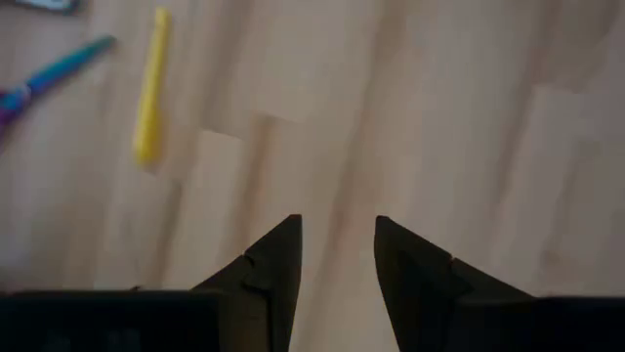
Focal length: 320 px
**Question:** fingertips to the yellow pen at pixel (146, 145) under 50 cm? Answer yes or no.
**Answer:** Yes.

